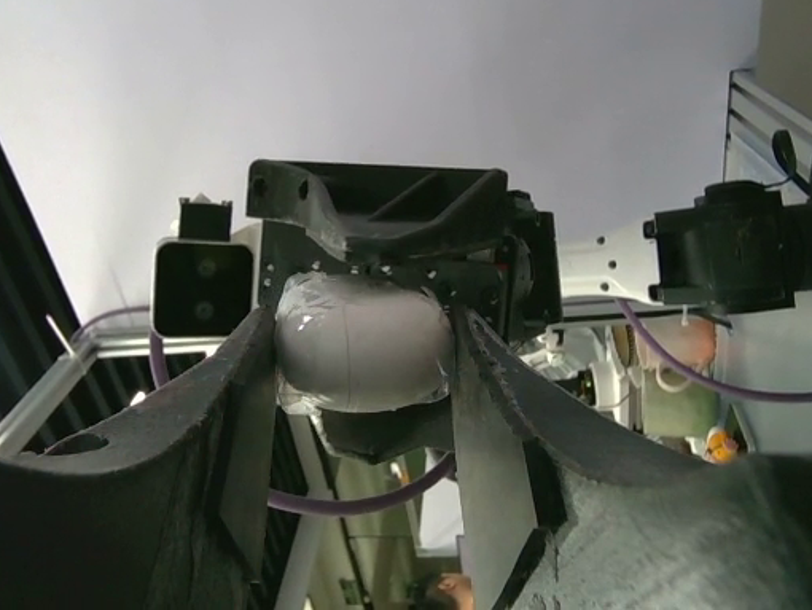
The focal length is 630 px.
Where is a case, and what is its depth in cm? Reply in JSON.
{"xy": [360, 348], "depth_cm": 13.3}
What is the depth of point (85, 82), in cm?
77.5
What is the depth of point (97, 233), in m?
0.88
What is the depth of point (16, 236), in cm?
247.7
